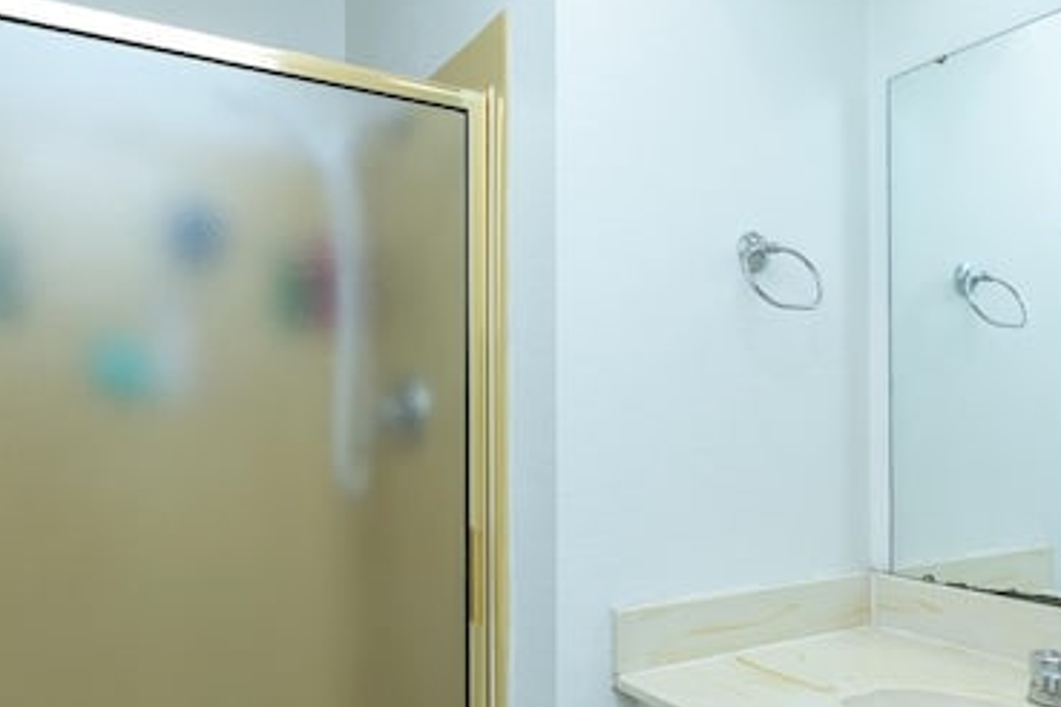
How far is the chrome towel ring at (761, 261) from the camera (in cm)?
143.8
